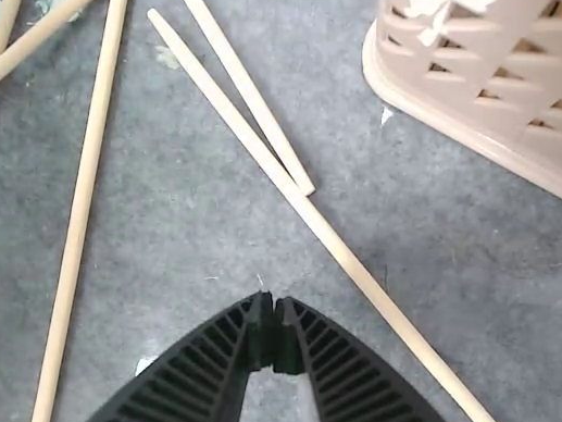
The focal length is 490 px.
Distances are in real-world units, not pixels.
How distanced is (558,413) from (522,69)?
114mm

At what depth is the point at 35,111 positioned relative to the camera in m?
0.192

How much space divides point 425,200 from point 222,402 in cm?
10.5

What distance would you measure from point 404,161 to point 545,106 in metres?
0.056

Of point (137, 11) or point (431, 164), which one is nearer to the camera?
point (431, 164)

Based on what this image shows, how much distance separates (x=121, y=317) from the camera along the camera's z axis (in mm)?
179

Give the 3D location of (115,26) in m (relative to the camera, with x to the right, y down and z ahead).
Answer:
(-0.061, -0.068, 0.188)

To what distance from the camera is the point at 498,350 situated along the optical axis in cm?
15.8

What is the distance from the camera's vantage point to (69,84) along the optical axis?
19.1 centimetres

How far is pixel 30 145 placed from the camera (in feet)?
0.624

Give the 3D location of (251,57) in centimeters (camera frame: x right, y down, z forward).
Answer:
(-1.1, -5.6, 18.2)

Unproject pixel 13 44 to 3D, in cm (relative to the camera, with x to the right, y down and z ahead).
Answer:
(-10.0, -6.3, 19.4)

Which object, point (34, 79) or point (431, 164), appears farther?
point (34, 79)

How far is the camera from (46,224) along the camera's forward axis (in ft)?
0.611

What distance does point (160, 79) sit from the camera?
0.610ft

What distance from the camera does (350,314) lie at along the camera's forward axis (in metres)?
0.167

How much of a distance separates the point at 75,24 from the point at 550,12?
0.168 meters

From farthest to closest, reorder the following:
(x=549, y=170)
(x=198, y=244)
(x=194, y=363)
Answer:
(x=198, y=244), (x=549, y=170), (x=194, y=363)

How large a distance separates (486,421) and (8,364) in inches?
6.63

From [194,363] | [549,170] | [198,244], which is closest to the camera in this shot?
[194,363]

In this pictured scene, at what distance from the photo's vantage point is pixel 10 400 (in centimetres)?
18.1

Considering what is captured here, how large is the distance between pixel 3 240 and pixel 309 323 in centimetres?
12.8
